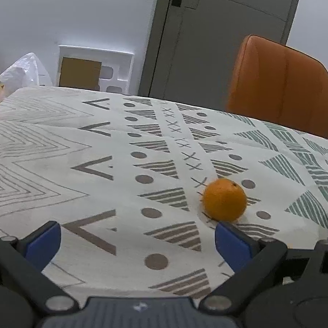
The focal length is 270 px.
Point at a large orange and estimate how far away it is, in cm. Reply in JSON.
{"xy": [225, 199], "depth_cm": 23.7}
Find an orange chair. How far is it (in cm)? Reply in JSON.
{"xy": [285, 86], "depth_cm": 73.6}
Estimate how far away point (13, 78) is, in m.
1.369
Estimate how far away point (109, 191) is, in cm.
25.0
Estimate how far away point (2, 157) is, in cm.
26.3
